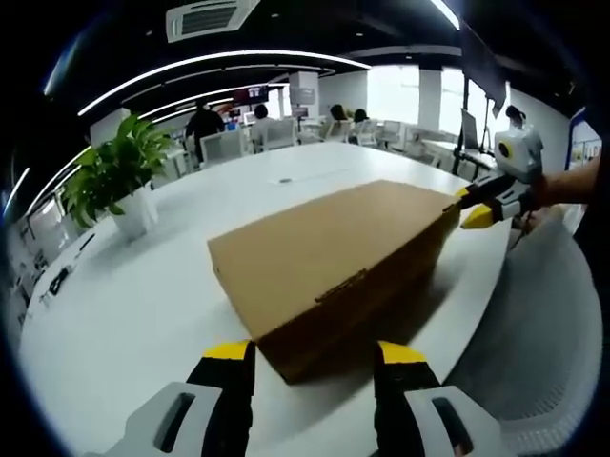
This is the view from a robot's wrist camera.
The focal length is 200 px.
point 323,274 depth value (cm) = 13
the shoe box at 334,257 range from camera (cm) = 14
point 222,140 z distance from camera (cm) = 166
straight-line distance the shoe box at 334,257 to point 323,274 (cm) = 2
camera depth of point 144,248 (cm) = 36
nearer to lens (point 402,353 / point 355,175) = point 402,353
